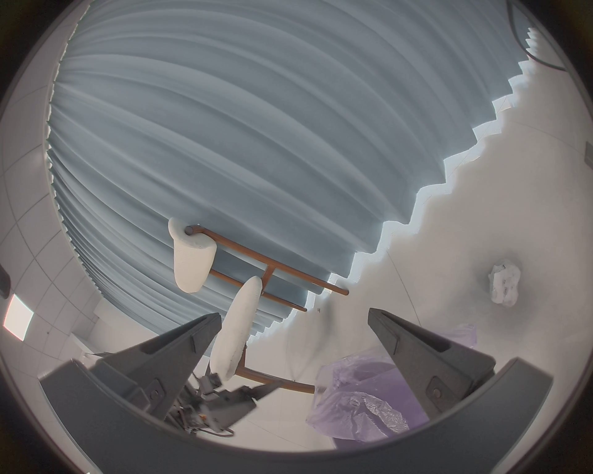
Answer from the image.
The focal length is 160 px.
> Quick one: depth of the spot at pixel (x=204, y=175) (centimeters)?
about 50.6 centimeters
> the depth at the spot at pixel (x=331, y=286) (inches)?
about 26.5 inches
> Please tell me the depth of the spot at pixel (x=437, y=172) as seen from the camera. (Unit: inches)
about 16.8 inches
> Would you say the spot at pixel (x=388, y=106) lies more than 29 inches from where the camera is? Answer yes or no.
no
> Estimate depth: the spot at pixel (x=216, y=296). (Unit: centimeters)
about 91.2 centimeters
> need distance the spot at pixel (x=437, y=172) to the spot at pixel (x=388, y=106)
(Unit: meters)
about 0.298 meters
